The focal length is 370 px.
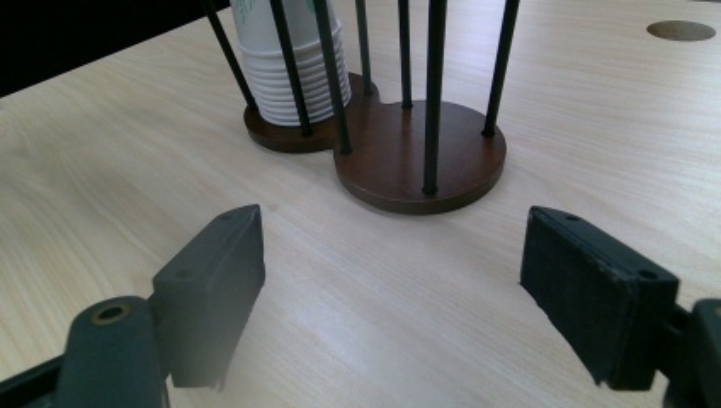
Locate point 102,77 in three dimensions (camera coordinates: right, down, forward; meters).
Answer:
(-0.290, -0.142, 0.413)

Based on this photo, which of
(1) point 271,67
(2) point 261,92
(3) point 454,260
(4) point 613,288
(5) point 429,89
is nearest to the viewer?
(4) point 613,288

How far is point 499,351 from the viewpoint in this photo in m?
0.147

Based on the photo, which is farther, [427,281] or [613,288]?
[427,281]

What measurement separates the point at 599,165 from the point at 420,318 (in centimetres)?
14.7

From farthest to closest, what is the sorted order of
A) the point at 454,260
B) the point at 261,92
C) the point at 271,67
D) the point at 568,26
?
the point at 568,26 > the point at 261,92 > the point at 271,67 > the point at 454,260

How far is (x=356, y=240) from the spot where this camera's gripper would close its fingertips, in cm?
8.7

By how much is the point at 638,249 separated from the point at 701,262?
0.023 meters

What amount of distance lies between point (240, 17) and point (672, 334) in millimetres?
247

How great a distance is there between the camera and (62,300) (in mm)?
191

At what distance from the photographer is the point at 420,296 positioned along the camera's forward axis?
0.169 meters

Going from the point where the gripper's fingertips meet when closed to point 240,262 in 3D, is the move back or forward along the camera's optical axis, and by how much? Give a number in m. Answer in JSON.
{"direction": "back", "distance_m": 0.032}

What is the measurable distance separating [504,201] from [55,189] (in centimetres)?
30.7

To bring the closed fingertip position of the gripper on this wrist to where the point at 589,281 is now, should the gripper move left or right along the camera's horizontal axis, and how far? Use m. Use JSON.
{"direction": "right", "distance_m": 0.036}

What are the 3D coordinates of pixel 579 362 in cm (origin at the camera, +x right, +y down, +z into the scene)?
(8.4, 6.1, 14.0)

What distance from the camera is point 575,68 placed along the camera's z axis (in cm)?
30.1

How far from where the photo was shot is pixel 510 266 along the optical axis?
0.575 ft

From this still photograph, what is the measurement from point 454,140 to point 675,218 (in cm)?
12.0

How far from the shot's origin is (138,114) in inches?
13.24

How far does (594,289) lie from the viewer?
0.071 metres

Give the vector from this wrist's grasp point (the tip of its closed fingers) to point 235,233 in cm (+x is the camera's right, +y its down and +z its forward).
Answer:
(-3.6, 0.0, -3.1)

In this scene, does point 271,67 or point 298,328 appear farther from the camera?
point 271,67

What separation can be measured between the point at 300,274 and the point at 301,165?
0.090 meters

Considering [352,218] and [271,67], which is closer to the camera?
[352,218]

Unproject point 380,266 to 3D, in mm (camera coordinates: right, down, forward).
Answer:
(10, 31, 184)

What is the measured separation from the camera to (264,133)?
0.873ft

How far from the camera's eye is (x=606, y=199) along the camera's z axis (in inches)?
7.76
